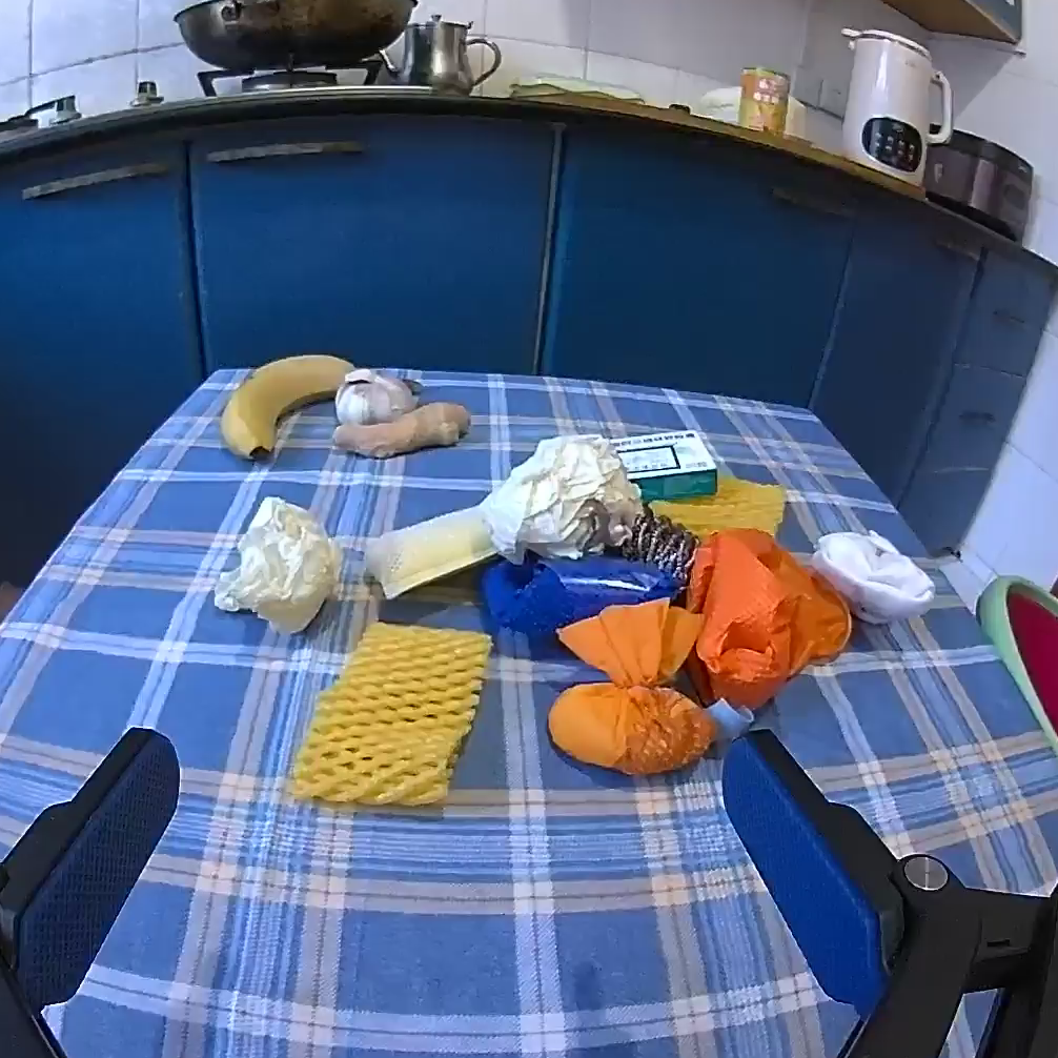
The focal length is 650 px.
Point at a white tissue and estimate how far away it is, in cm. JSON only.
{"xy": [281, 580], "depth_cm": 25.8}
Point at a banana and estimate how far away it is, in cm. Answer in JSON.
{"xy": [299, 380], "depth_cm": 46.2}
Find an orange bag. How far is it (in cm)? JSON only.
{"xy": [637, 727], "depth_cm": 22.3}
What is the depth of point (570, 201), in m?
0.629
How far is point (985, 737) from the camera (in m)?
0.236
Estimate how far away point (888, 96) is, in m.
0.713
